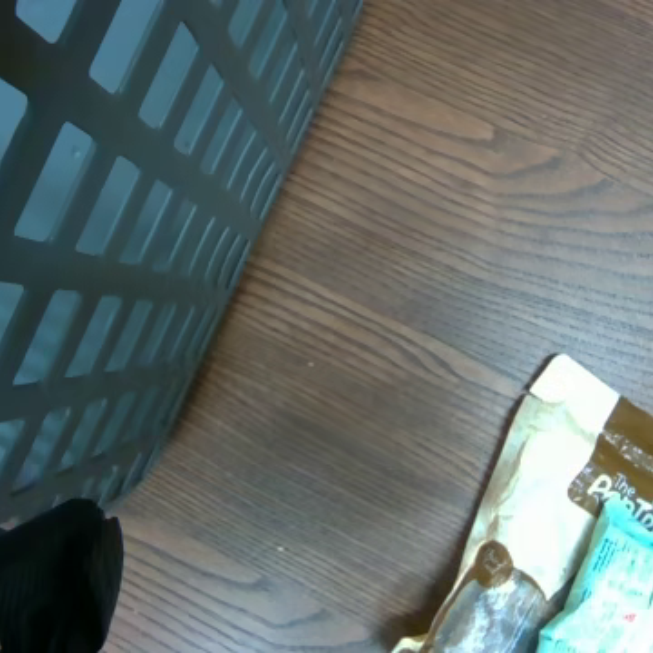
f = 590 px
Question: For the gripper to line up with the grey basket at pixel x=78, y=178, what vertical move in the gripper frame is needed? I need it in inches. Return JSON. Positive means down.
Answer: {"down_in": -1.7}

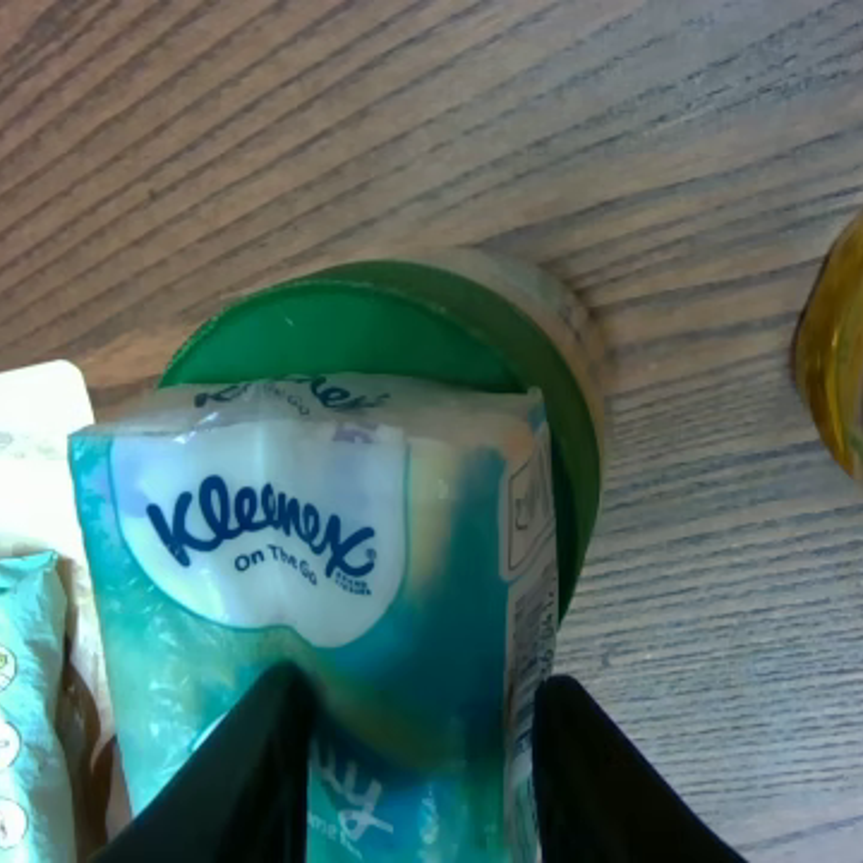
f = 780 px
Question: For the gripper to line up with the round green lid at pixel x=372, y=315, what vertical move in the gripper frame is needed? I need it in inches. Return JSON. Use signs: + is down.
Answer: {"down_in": -1.7}

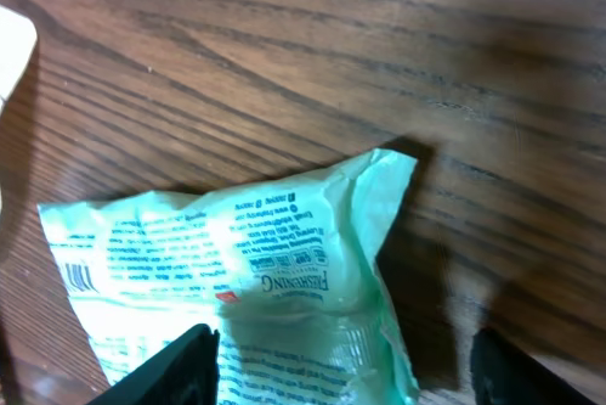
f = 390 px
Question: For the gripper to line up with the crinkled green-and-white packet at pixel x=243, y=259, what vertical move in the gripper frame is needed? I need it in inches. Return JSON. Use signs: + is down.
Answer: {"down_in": -0.8}

